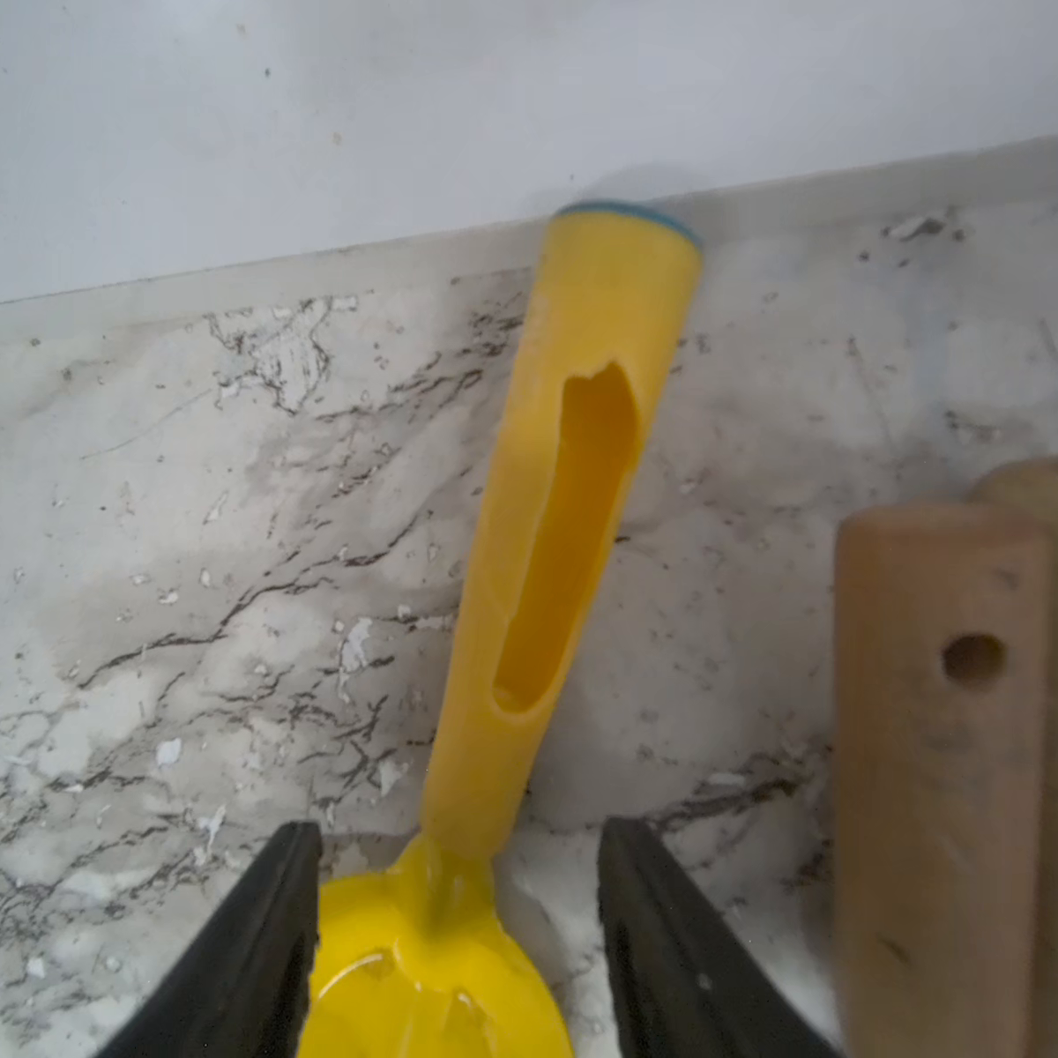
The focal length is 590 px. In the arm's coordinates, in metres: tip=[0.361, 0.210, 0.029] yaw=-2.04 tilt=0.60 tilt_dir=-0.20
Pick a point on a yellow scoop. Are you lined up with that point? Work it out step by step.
Yellow scoop: at (426, 982)
Spot straight below the gripper: (455, 844)
Error right in the image ≈ -0.007 m
Error up in the image ≈ -0.027 m
Image right, in the arm's axes = (cos(yaw), sin(yaw)) = (cos(-2.04), sin(-2.04)) = (-0.452, -0.892)
Image up, in the arm's axes = (-sin(yaw), cos(yaw)) = (0.892, -0.452)
Move = error right · image right + error up · image up = -0.007 · (-0.452, -0.892) + (-0.027) · (0.892, -0.452) = (-0.021, 0.018) m
New position = tip + move = (0.361, 0.210) + (-0.021, 0.018) = (0.340, 0.228) m
Length of the move = √((-0.021)² + 0.018²) = 0.028 m
Lined up (within 0.02 m)? 0.028 ≥ 0.02, so no
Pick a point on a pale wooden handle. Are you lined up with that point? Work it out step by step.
Pale wooden handle: at (937, 567)
Spot straight below the gripper: (455, 844)
Error right in the image ≈ 0.065 m
Error up in the image ≈ 0.043 m
Image right, in the arm's axes = (cos(yaw), sin(yaw)) = (cos(-2.04), sin(-2.04)) = (-0.452, -0.892)
Image up, in the arm's axes = (-sin(yaw), cos(yaw)) = (0.892, -0.452)
Move = error right · image right + error up · image up = 0.065 · (-0.452, -0.892) + 0.043 · (0.892, -0.452) = (0.009, -0.077) m
New position = tip + move = (0.361, 0.210) + (0.009, -0.077) = (0.370, 0.133) m
Length of the move = √(0.009² + (-0.077)²) = 0.078 m
Lined up (within 0.02 m)? 0.078 ≥ 0.02, so no
